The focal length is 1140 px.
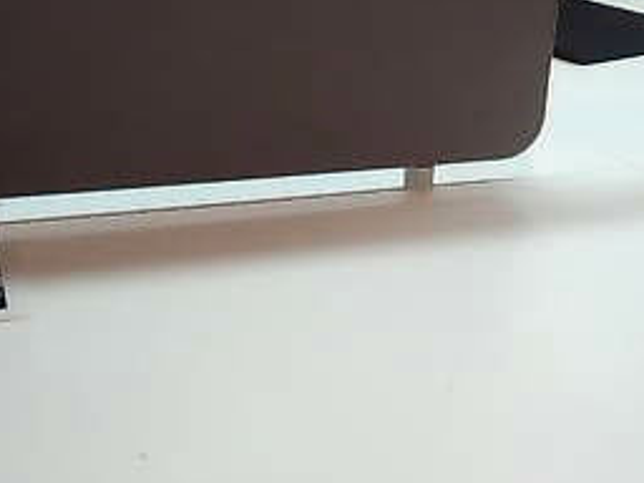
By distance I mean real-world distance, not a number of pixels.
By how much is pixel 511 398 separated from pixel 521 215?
281mm

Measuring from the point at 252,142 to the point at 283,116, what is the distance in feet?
0.092

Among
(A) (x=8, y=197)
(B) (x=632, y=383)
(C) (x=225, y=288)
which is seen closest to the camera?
(B) (x=632, y=383)

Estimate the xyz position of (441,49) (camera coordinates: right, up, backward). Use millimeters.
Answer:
(88, 141, -846)

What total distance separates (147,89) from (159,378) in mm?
256

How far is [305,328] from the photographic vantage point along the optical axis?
2.179ft

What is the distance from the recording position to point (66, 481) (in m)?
0.517

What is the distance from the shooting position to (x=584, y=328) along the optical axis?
66.9 centimetres

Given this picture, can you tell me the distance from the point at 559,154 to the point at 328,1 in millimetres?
284

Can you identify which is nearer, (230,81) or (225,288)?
(225,288)

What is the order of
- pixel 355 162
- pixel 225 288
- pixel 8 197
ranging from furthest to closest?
pixel 355 162 > pixel 8 197 > pixel 225 288

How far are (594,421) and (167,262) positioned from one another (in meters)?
0.309

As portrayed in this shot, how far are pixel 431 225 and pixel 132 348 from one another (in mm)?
269

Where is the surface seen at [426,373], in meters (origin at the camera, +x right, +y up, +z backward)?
(0.056, -0.072, -0.613)

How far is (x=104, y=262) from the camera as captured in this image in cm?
74.8

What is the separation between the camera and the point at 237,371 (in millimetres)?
614

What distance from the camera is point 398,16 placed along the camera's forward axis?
0.825 metres

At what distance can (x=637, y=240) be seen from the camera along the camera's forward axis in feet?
2.633

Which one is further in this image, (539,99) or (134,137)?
(539,99)

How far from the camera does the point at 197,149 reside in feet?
2.688

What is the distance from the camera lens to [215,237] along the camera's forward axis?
79.3cm

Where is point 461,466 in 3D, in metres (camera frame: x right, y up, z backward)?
(0.066, -0.106, -0.530)

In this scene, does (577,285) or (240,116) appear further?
(240,116)
